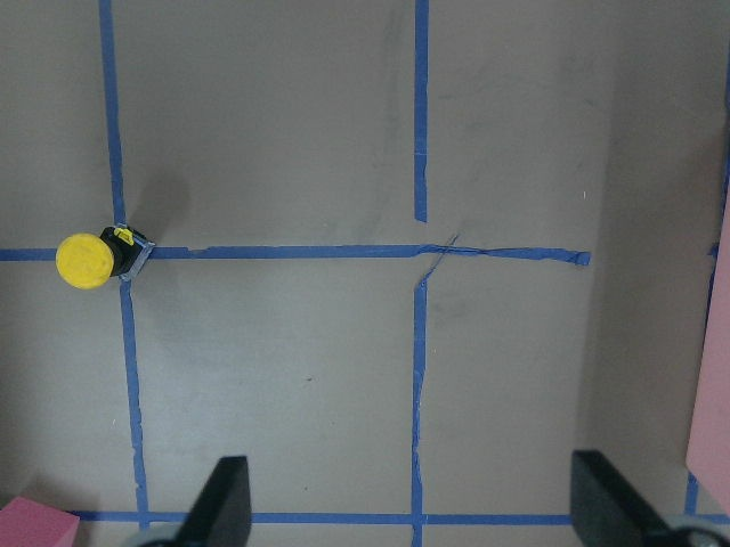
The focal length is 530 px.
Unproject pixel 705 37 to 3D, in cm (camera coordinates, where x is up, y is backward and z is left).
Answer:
(17.7, -39.0, -25.2)

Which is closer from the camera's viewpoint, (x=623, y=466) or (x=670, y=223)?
(x=670, y=223)

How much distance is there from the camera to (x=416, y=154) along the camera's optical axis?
410 mm

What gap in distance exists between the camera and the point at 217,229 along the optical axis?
42.4 cm

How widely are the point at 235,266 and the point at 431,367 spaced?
0.180 metres

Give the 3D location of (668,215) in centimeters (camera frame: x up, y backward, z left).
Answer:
(4.7, -41.2, -23.6)

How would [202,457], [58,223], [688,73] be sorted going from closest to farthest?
[688,73], [58,223], [202,457]

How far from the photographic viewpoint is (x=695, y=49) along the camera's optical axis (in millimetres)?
392

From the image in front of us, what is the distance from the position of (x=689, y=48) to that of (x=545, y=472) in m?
0.353

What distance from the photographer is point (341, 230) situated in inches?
16.58

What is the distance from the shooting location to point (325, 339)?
0.436m

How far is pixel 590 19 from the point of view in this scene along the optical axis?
0.391 metres

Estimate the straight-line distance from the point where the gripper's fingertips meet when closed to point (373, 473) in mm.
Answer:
314

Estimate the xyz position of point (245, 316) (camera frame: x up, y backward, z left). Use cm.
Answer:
(-3.4, -43.5, 9.9)

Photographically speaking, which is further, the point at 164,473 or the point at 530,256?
the point at 164,473

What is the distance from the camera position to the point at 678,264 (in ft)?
1.371

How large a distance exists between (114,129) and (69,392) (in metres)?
0.225

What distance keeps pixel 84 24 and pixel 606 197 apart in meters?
0.422

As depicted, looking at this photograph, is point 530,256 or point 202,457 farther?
point 202,457

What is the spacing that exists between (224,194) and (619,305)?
1.077 ft

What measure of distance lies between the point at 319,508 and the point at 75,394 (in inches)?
9.09

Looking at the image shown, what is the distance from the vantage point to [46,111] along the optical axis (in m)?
0.413

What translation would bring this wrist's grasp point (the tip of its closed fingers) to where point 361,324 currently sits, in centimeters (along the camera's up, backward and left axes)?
(1.8, -27.3, 1.7)

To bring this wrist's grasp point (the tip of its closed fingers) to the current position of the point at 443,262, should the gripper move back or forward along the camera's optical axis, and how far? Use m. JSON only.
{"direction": "forward", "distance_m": 0.263}

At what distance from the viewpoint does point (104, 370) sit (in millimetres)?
446

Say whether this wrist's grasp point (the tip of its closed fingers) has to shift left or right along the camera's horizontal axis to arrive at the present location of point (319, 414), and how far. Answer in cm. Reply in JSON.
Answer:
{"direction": "left", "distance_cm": 5.1}

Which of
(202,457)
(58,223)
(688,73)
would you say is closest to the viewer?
(688,73)
